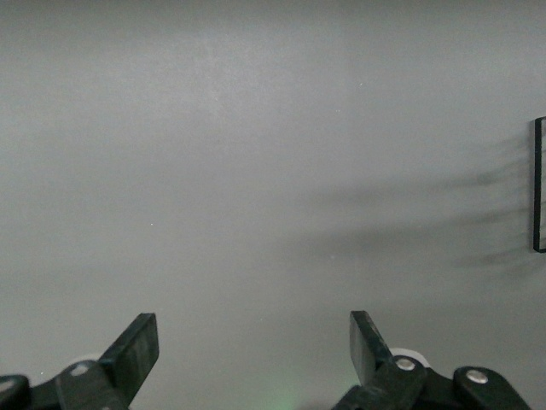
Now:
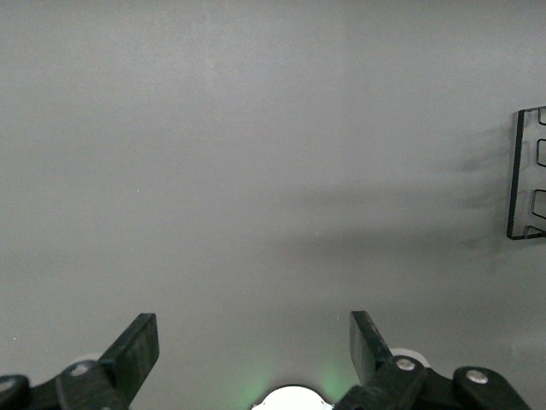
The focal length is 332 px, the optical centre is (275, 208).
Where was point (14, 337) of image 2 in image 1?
[43, 370]
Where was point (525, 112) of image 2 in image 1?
[542, 120]
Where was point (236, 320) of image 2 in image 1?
[256, 346]
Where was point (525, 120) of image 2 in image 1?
[543, 128]
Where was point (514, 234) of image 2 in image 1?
[541, 246]
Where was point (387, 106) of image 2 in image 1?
[395, 124]
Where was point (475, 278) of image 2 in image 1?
[502, 294]
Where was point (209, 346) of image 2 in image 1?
[231, 373]
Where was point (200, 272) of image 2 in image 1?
[218, 299]
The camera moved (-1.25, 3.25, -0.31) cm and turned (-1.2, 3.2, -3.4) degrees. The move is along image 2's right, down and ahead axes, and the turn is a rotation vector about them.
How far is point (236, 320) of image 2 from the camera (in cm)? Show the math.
Match in image 1: (256, 346)
Lens distortion: small
With the camera's turn undone = (256, 346) rotated by (1.2, -3.2, 3.4) degrees = (230, 337)
Disparity in y = 337 − 320 = 17 px
Pixels from centre = 337 − 208 = 129 px
Depth = (focal length × move down − pixels from centre × move ahead) / disparity = (332 × 3.25 − 129 × (-0.31)) / 17 = (1079 − (-39.99)) / 17 = 1118.99 / 17 = 65.8 cm
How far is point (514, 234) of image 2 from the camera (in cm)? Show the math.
Match in image 1: (541, 246)
Lens distortion: small
With the camera's turn undone = (541, 246) rotated by (1.2, -3.2, 3.4) degrees = (509, 252)
Disparity in y = 252 − 234 = 18 px
Pixels from centre = 252 − 208 = 44 px
Depth = (focal length × move down − pixels from centre × move ahead) / disparity = (332 × 3.25 − 44 × (-0.31)) / 18 = (1079 − (-13.64)) / 18 = 1092.64 / 18 = 60.7 cm
